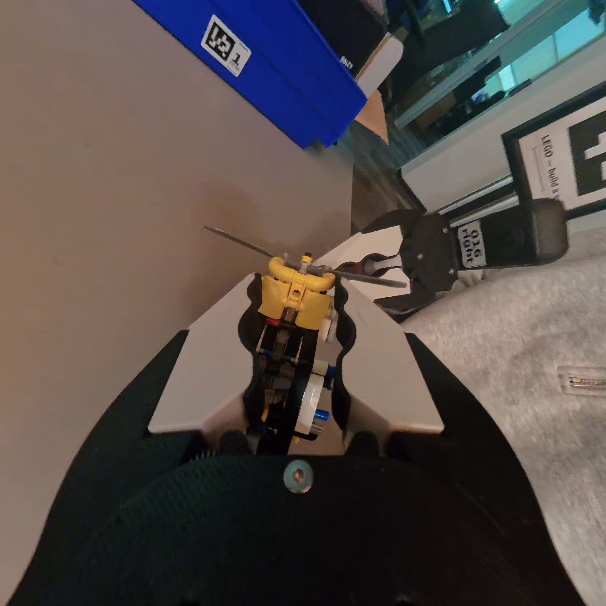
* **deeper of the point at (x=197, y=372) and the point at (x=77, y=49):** the point at (x=77, y=49)
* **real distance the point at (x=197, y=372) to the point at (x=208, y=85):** 314mm
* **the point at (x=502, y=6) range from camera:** 4592mm
